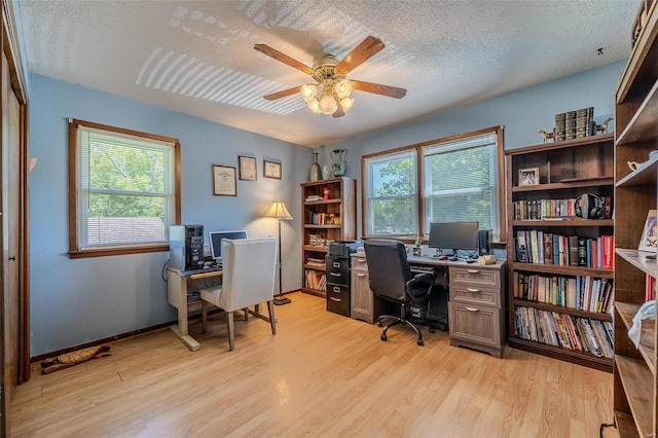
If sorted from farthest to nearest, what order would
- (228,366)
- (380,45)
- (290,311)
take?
(290,311) → (228,366) → (380,45)

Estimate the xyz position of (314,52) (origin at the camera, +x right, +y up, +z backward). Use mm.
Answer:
(-110, 1226, -2059)

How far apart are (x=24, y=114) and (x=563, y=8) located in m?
3.71

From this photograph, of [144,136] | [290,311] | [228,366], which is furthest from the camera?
[290,311]

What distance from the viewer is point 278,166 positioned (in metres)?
4.19

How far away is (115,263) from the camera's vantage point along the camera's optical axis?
2730mm

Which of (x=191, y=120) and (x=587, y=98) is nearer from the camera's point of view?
(x=587, y=98)

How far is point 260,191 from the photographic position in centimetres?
398

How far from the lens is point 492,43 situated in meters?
1.97

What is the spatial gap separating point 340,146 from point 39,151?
3.33m

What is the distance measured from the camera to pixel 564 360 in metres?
2.22

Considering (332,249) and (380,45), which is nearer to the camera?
(380,45)

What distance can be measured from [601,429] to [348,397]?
4.54 feet

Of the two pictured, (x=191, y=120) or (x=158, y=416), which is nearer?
(x=158, y=416)

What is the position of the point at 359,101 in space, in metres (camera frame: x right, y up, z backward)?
(0.32, 1.24, -2.93)

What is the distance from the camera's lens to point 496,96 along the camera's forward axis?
284cm

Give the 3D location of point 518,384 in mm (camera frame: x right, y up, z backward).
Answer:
(1323, -1151, -1943)

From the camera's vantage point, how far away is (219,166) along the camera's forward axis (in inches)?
139

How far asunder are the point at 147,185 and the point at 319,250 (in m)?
2.33

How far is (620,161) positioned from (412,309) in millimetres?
2313

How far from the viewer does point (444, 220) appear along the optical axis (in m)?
3.23

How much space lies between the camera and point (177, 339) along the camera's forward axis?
2.75 meters

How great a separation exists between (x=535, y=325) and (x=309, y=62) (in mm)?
2892
